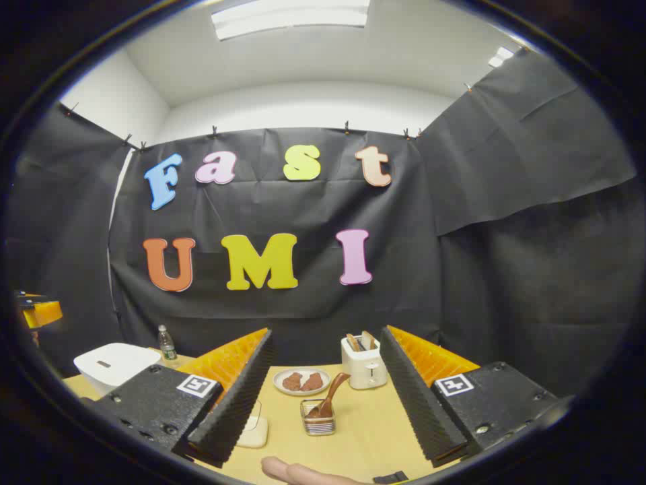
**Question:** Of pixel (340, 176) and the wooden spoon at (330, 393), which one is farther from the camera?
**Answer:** Pixel (340, 176).

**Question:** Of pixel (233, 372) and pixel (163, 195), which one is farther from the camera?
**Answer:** Pixel (163, 195).

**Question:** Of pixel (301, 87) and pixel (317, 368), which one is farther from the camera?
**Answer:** Pixel (301, 87).

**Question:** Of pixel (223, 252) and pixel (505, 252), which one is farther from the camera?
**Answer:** Pixel (223, 252).

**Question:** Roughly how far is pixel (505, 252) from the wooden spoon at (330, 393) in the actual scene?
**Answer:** About 32.6 inches.

